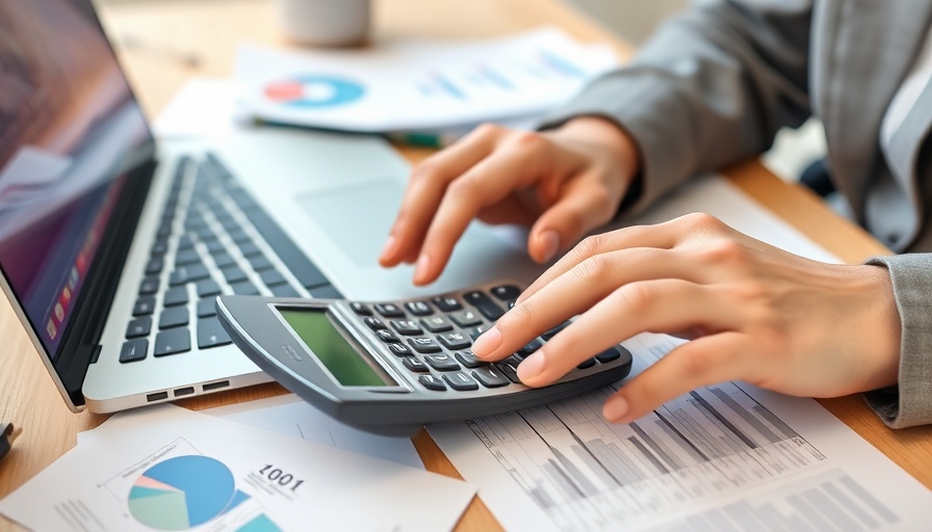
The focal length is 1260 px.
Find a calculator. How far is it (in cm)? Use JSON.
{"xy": [400, 357], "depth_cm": 52.1}
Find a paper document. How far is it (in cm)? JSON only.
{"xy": [416, 81], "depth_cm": 84.7}
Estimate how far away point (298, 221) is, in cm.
66.7
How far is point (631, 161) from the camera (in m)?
0.68
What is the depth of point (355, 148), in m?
0.76
